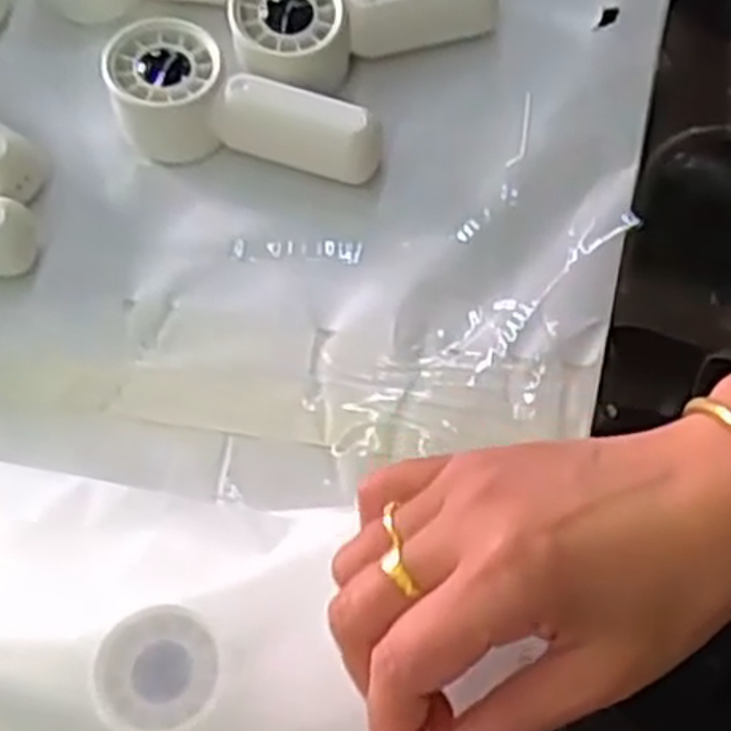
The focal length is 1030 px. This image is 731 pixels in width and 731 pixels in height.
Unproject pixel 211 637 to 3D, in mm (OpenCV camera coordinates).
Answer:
(-51, 90, 339)

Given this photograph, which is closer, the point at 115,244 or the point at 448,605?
the point at 448,605

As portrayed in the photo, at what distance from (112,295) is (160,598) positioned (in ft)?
0.470

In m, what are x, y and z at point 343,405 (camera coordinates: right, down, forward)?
(-0.008, 0.017, 0.408)

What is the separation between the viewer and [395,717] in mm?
283

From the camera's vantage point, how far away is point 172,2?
49.5 cm

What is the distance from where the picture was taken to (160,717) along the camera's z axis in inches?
12.94

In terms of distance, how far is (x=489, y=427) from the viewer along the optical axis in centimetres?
39.9

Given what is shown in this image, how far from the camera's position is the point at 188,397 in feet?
1.365

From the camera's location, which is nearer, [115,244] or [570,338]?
[570,338]

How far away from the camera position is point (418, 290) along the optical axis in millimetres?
424

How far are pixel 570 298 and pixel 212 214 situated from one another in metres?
0.152

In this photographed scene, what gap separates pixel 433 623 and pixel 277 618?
8.7cm

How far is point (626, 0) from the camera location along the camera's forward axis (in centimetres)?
47.8

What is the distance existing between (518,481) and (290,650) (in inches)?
4.03

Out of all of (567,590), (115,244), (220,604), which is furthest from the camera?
(115,244)

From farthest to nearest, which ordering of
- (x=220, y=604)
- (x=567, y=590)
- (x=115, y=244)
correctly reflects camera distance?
(x=115, y=244) → (x=220, y=604) → (x=567, y=590)

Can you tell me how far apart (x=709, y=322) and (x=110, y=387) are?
0.786 metres

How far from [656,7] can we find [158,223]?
240mm

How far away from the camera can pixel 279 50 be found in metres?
0.451

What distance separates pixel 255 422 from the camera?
411mm

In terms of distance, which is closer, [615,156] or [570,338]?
[570,338]

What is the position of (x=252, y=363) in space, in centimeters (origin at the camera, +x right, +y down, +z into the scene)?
(-4.3, 0.1, 42.0)
